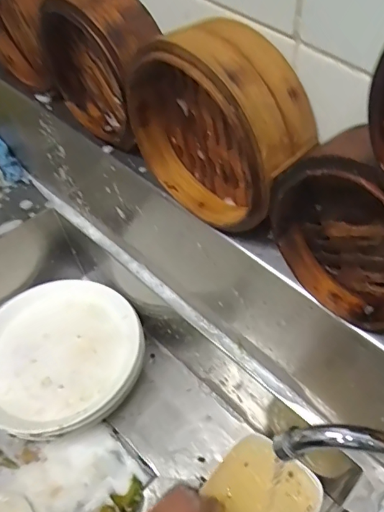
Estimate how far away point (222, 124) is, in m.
0.349
